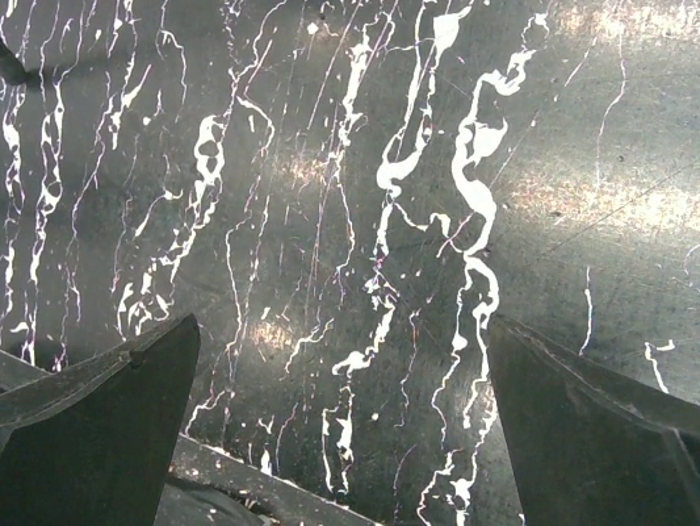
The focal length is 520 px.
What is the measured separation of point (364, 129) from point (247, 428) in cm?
18.4

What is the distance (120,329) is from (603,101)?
12.67 inches

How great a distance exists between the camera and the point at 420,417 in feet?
0.842

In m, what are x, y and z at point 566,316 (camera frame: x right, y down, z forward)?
(0.096, 0.024, 0.229)

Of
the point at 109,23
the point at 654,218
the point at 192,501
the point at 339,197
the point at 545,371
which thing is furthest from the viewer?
the point at 109,23

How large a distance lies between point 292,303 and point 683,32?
0.224 m

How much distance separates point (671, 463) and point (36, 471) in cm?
8.6

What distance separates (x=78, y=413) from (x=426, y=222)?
20.0cm

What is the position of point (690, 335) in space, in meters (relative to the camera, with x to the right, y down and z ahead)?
(0.138, 0.030, 0.208)

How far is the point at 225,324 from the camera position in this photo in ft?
1.029

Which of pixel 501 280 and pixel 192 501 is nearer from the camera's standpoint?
pixel 501 280

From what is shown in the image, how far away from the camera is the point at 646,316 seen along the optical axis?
0.705ft

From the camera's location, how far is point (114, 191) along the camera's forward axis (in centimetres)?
36.2

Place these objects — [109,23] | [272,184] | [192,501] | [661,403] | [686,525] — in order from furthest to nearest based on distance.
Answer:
1. [109,23]
2. [192,501]
3. [272,184]
4. [661,403]
5. [686,525]

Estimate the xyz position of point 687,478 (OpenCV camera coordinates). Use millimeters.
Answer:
(41, 26, 63)

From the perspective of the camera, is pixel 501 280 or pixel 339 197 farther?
pixel 339 197

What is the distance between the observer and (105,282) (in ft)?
1.188

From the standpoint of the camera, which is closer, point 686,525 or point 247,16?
point 686,525

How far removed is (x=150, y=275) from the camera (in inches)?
13.50

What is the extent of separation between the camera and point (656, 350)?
213 mm

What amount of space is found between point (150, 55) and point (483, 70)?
233mm

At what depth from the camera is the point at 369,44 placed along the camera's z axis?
0.910 ft

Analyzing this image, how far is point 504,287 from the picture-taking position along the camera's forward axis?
24.1cm
